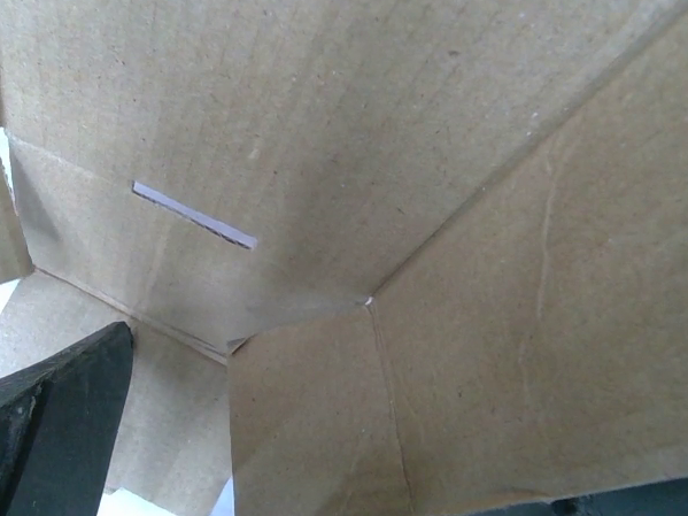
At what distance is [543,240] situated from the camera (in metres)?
0.075

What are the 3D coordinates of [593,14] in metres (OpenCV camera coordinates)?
(0.031, -0.031, 0.066)

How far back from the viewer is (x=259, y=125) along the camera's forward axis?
0.089 metres

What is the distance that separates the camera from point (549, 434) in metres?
0.068

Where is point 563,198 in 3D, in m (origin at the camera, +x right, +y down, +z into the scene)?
(0.031, -0.008, 0.073)

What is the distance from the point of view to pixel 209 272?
0.399 ft

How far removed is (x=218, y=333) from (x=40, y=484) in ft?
0.201

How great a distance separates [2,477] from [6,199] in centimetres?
7.1

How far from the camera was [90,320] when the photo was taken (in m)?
0.140

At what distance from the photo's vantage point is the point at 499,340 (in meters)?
0.079

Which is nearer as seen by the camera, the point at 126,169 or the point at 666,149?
the point at 666,149

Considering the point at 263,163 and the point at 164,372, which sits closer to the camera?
the point at 263,163

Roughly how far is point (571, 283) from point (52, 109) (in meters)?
0.101

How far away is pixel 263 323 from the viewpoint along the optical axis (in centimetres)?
13.1

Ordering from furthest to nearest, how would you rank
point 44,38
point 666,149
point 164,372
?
point 164,372, point 44,38, point 666,149

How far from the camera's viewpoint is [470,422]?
0.265 feet

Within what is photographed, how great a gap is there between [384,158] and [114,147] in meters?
0.057

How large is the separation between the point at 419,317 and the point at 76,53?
81 mm

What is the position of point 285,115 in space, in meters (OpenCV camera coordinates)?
(-0.010, -0.025, 0.086)

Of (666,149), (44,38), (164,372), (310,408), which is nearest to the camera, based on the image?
(666,149)

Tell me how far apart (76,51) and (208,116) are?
0.088 feet

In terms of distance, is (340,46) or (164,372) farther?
(164,372)

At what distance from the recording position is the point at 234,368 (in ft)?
0.412
